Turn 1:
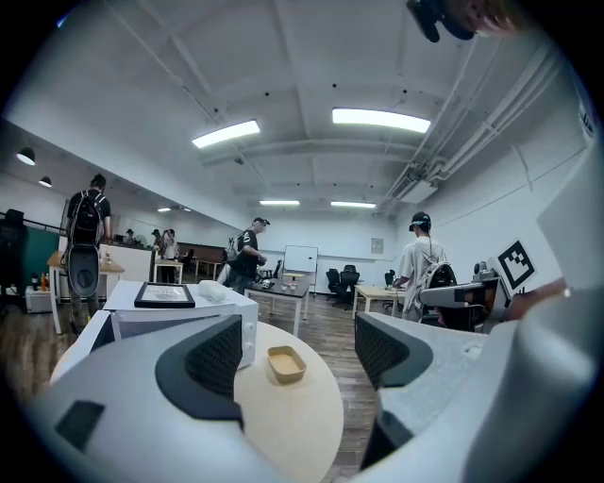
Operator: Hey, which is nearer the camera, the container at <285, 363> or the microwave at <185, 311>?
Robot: microwave
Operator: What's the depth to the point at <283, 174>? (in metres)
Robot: 3.92
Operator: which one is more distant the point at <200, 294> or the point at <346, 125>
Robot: point at <346, 125>
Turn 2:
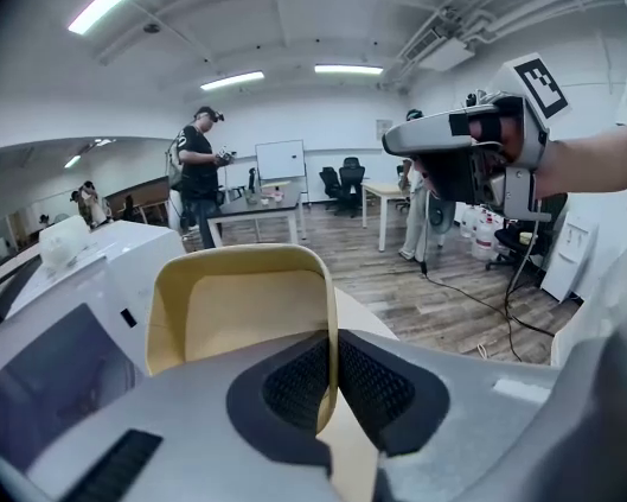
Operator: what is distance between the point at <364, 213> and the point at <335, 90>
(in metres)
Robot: 3.54
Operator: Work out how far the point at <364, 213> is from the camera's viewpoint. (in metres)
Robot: 3.02
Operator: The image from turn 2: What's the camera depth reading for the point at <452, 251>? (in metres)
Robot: 2.00
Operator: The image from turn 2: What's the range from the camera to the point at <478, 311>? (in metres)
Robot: 1.10
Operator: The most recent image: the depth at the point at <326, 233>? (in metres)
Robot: 3.01
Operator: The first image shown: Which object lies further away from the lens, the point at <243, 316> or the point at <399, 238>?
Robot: point at <399, 238>
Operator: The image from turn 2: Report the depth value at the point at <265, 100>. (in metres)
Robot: 3.75
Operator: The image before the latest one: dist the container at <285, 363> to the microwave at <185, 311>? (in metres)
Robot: 0.43
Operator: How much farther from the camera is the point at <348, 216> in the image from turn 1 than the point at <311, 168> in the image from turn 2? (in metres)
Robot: 0.74
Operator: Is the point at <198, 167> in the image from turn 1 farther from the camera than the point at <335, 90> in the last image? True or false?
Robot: false
